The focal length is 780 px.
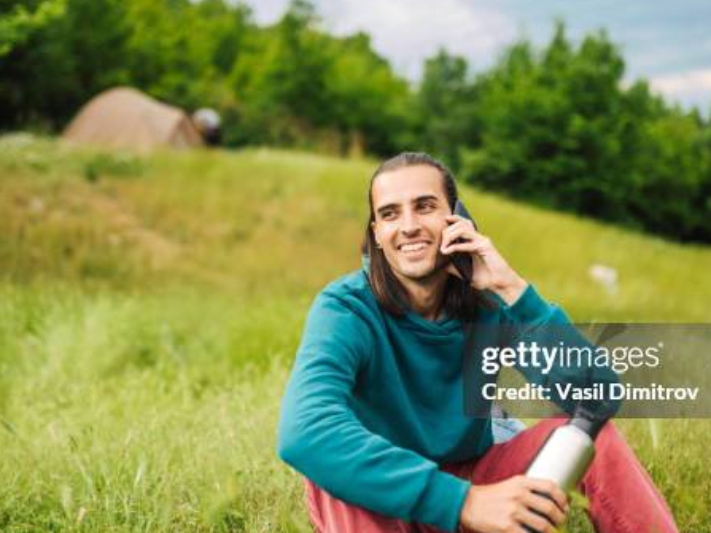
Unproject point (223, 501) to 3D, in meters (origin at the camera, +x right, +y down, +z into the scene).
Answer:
(-0.40, 0.72, 2.40)

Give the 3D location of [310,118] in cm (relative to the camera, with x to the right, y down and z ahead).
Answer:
(-199, -664, 3518)

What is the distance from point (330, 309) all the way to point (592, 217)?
3233 centimetres

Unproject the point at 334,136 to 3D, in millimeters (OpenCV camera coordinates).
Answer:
(-889, -5630, 33818)

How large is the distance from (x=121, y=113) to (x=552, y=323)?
77.2 ft

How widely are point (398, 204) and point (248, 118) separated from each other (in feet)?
102

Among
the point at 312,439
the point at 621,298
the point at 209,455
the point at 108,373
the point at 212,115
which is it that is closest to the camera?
the point at 312,439

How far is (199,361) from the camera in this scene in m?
6.55

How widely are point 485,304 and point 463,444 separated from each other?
0.47 meters

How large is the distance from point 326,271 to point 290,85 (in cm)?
2154

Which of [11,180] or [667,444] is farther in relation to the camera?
[11,180]

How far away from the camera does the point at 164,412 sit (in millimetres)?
4518

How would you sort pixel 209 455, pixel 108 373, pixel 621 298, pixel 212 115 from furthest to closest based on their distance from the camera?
pixel 212 115 > pixel 621 298 > pixel 108 373 > pixel 209 455

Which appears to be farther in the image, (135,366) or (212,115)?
(212,115)

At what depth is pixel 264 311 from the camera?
24.9 ft

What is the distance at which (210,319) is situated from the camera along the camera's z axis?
7.86 meters

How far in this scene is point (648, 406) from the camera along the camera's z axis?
3826 mm

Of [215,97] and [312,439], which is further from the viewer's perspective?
[215,97]

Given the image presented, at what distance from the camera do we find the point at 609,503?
2234 mm

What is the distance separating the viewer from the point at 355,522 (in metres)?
2.13

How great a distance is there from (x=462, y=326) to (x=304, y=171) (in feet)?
57.8

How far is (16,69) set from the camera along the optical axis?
78.2 feet

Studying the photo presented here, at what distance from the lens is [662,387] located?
3817mm
